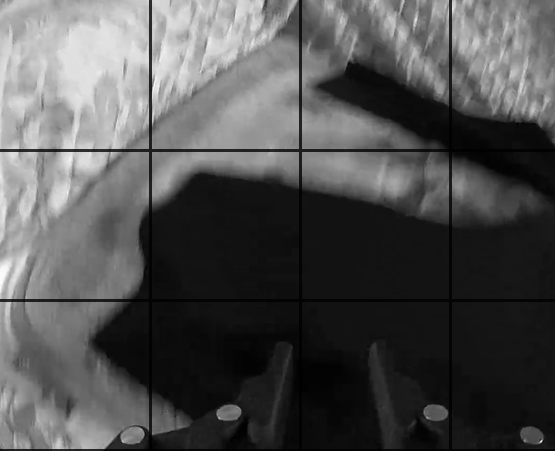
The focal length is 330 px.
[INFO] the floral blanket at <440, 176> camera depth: 26 centimetres
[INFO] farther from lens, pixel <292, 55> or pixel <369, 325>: pixel <292, 55>
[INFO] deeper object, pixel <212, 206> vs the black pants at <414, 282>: pixel <212, 206>
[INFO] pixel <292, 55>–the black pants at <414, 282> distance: 37 centimetres
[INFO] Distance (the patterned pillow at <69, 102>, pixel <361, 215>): 22 centimetres
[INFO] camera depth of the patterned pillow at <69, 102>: 19 centimetres
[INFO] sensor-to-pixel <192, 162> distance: 23 centimetres
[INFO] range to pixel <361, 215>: 20 centimetres
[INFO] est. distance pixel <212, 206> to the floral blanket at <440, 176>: 19 centimetres
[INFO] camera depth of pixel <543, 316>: 14 centimetres
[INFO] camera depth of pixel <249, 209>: 20 centimetres
